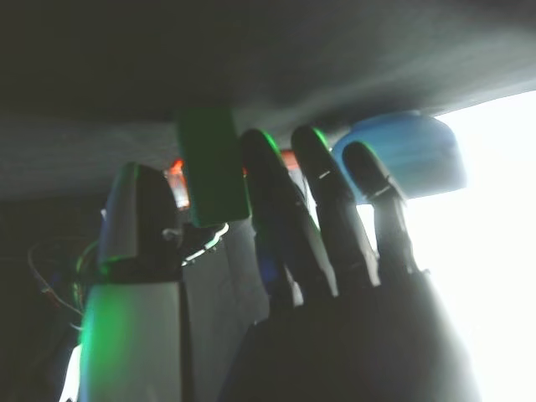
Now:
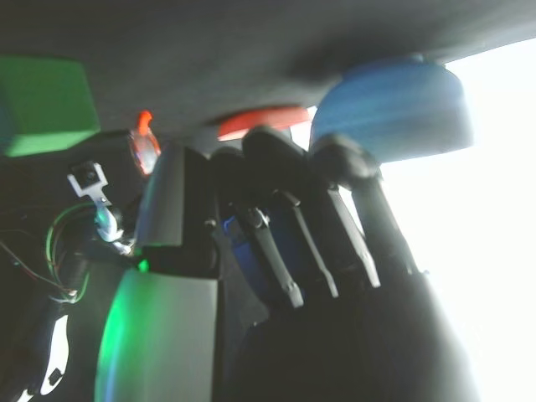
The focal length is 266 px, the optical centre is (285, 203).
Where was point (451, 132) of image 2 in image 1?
[448, 175]
